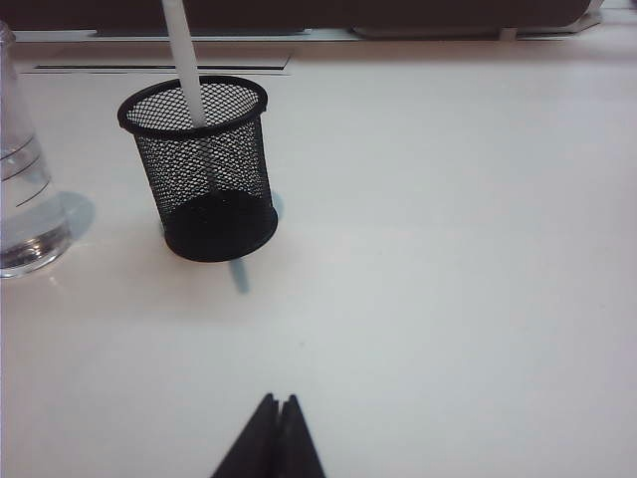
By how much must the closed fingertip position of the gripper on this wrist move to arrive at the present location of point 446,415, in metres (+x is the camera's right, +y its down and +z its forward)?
(0.068, 0.049, 0.123)

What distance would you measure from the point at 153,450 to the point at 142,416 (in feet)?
0.065

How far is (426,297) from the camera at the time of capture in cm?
28.1

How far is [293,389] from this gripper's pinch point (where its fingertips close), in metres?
0.143

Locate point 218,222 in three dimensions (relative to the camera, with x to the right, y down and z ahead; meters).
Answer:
(-0.072, -0.010, 0.308)

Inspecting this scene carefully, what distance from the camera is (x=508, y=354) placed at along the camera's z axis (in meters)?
0.246

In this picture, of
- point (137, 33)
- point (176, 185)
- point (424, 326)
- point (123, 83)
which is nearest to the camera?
point (424, 326)

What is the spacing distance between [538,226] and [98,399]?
1.000 ft

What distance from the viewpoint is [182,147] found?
0.884 ft

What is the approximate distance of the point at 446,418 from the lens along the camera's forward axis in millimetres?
217

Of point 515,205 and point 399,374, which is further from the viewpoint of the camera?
point 515,205

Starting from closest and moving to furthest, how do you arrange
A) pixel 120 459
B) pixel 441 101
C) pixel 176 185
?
pixel 120 459
pixel 176 185
pixel 441 101

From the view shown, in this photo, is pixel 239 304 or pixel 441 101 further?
pixel 441 101

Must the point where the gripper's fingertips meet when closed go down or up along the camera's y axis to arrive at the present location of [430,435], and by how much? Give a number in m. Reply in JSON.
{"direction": "down", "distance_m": 0.055}

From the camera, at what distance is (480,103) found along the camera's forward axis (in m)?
0.518

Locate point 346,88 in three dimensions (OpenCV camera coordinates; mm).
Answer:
(28, -187, 568)

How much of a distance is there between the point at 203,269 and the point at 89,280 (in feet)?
0.246

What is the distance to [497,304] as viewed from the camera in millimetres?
274

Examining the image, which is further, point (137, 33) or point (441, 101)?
point (137, 33)

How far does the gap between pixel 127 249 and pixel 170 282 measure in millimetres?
53

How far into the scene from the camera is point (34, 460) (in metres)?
0.207

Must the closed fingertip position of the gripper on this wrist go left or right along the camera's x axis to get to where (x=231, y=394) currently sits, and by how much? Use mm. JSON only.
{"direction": "left", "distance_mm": 38}

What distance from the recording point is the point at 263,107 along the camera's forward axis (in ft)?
0.927

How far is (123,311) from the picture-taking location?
0.917 feet

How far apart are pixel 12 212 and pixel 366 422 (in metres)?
0.250

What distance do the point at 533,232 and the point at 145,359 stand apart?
0.271 metres

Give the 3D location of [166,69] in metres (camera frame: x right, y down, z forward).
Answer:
(-0.223, -0.238, 0.644)
